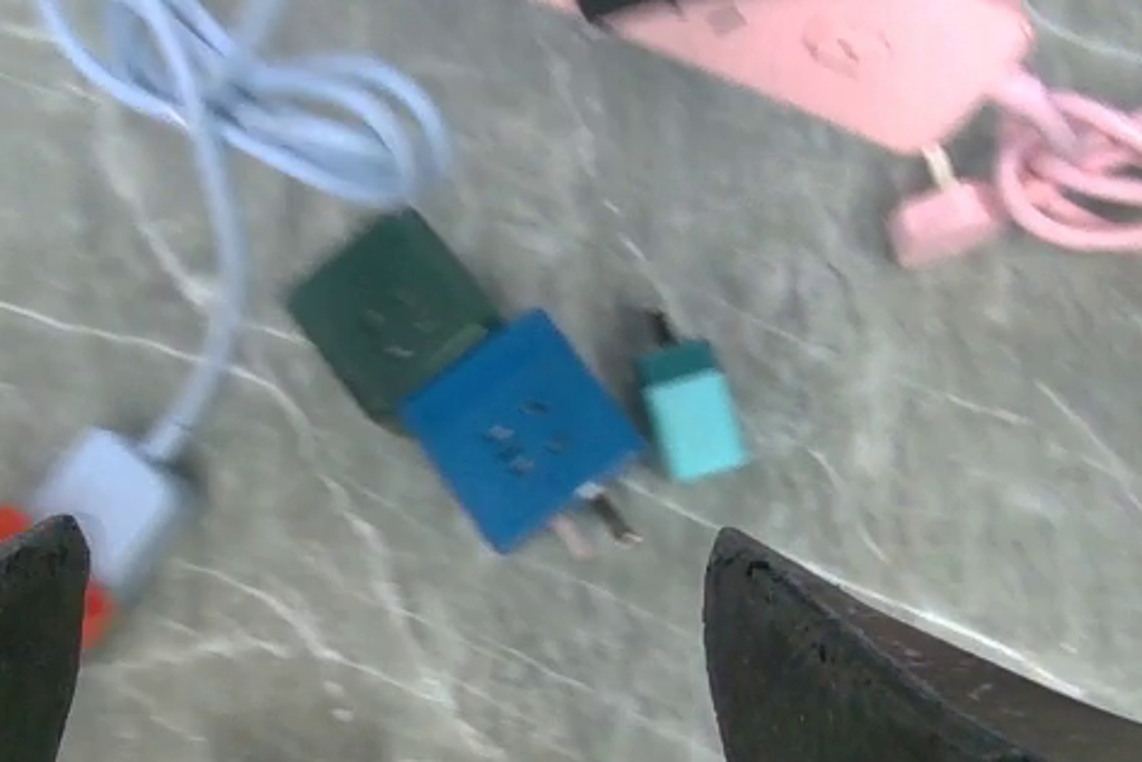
### Is the 0.02 metres finger gap too small to fit the blue cube adapter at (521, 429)? (Y/N)
Y

### Compared with the pink power strip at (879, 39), is the teal plug on the right or the left in the picture?
Left

### Image-space vertical direction of the teal plug relative to the pink power strip: up or down?
Down

### Seen in the photo, is the blue cube adapter positioned left or right of the pink power strip?
Left

### Answer down or up: on screen, which way is the pink power strip from the blue cube adapter?
Up

### Is the teal plug less than 0.05 metres wide from edge to edge? (Y/N)
Y

